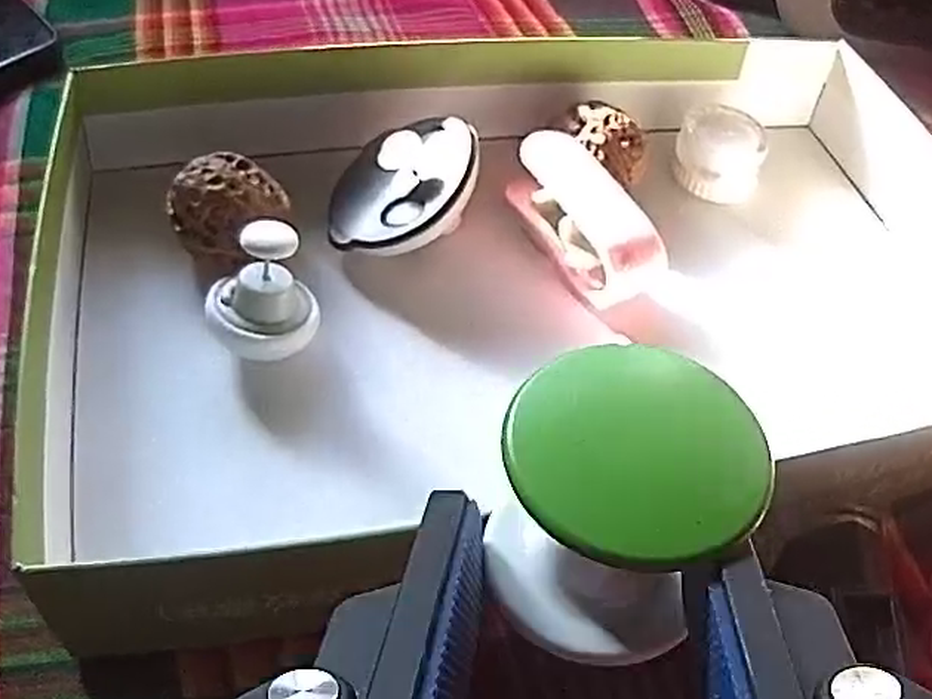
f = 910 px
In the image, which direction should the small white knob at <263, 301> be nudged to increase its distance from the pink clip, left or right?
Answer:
left
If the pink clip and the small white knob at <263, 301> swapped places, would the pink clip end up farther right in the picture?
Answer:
no
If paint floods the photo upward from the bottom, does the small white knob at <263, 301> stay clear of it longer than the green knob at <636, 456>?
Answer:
yes
